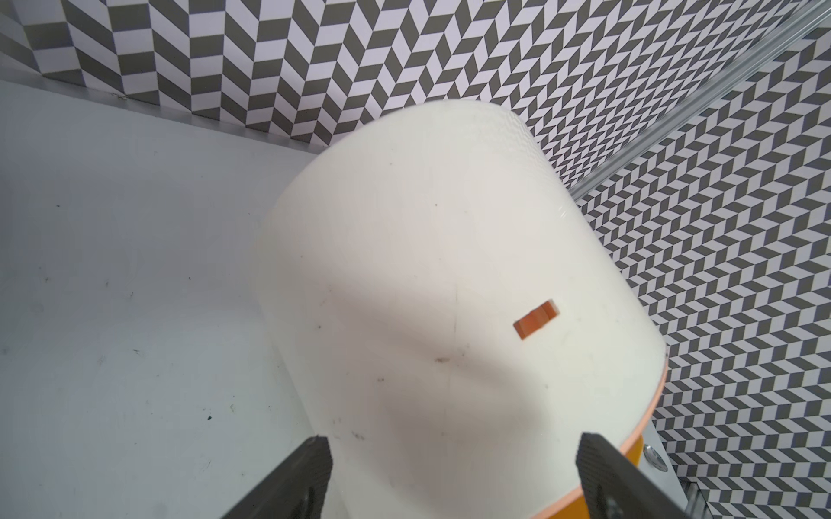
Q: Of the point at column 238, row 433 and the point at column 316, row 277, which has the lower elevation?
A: The point at column 238, row 433.
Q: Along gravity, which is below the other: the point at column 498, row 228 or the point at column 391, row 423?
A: The point at column 391, row 423.
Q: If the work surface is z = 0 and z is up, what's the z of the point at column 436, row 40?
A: Around 6.6 inches.
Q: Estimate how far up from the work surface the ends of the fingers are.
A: Around 8.7 inches.
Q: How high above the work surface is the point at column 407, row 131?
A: Around 9.1 inches.
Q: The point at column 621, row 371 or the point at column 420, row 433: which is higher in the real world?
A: The point at column 621, row 371.
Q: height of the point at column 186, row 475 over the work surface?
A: Around 0.0 inches.
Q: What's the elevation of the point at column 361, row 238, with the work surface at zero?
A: Around 8.1 inches.
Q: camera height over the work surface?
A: Around 12.2 inches.
